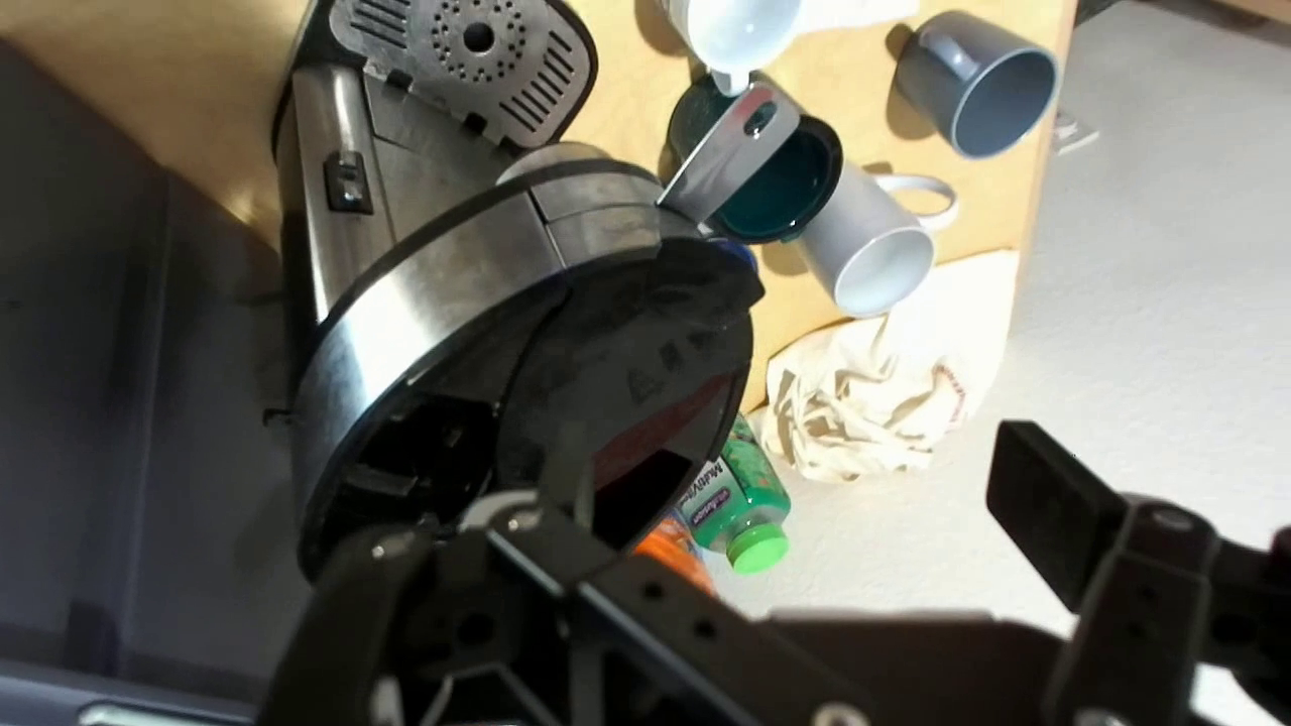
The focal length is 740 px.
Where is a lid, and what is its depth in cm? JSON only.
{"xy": [759, 546], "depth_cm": 69.2}
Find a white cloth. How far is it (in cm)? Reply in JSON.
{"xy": [881, 381], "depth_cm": 83.2}
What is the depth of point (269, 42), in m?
0.431
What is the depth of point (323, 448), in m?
0.248
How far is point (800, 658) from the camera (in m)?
0.077
